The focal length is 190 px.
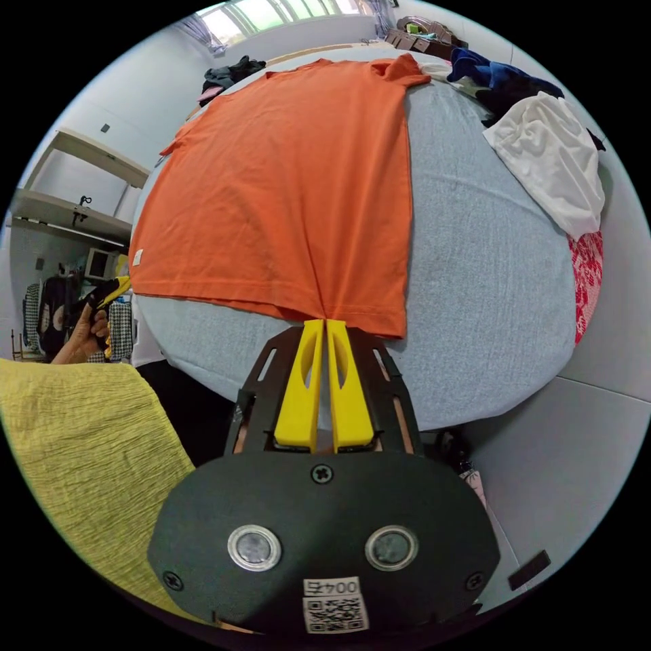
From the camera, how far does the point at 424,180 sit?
216 mm

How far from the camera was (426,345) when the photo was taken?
21.8cm

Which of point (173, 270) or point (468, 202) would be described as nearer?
point (468, 202)

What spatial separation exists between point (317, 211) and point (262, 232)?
9.1cm

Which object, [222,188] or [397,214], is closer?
[397,214]

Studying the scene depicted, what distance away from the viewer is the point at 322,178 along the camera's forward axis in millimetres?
246

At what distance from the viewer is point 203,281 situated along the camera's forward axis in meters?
0.29

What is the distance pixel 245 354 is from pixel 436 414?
0.28 metres

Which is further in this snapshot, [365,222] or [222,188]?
[222,188]

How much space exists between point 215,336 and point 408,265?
31.1 centimetres

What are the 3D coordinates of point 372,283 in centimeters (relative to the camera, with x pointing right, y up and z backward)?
(5.6, 5.9, -22.7)

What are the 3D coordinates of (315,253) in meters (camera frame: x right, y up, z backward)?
(-0.016, 0.104, -0.245)

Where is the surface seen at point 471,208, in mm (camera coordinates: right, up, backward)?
(217, 183, -200)

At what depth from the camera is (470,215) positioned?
0.20m

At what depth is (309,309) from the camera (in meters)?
0.24

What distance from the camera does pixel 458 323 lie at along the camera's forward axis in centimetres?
20.9

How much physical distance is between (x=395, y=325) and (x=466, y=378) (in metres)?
0.12

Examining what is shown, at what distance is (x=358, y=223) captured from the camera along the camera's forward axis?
23.1 centimetres

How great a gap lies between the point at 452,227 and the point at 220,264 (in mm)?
365

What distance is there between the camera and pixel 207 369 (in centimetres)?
28.9

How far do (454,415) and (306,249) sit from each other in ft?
0.99
